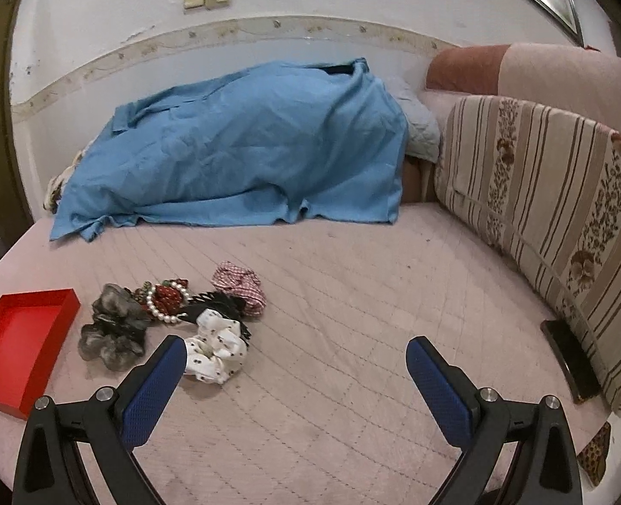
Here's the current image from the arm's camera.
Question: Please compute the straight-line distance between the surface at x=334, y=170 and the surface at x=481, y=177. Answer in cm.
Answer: about 35.4 cm

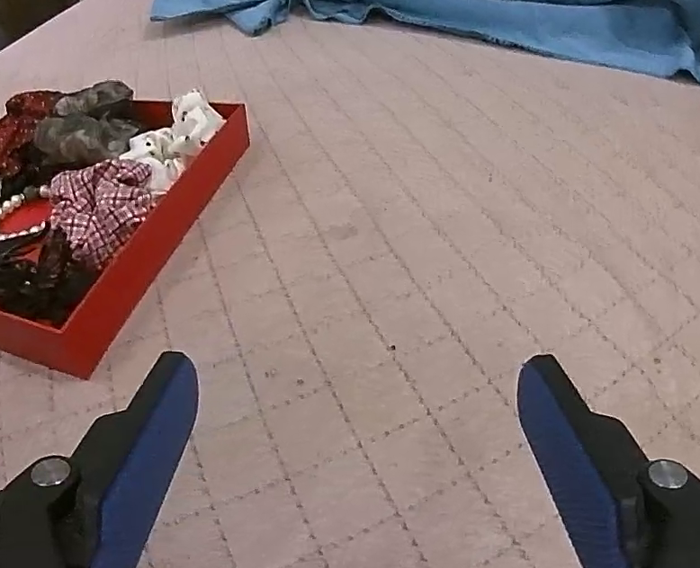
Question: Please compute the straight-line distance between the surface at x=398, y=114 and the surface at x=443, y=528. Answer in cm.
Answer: about 33.4 cm

